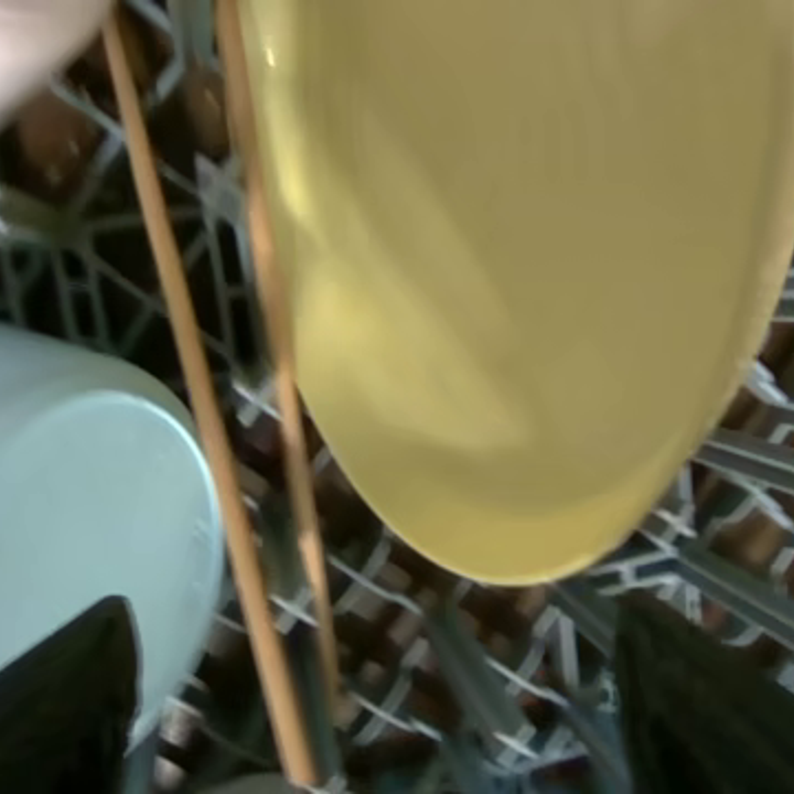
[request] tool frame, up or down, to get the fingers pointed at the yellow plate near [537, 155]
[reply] It's up.
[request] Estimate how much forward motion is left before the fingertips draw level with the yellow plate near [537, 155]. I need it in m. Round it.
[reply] About 0.07 m.
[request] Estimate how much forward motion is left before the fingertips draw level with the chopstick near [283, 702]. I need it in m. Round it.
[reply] About 0.06 m.
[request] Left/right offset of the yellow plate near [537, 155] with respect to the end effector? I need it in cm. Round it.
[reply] Estimate: 3 cm to the right.
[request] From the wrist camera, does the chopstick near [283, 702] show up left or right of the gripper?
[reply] Left, no doubt.
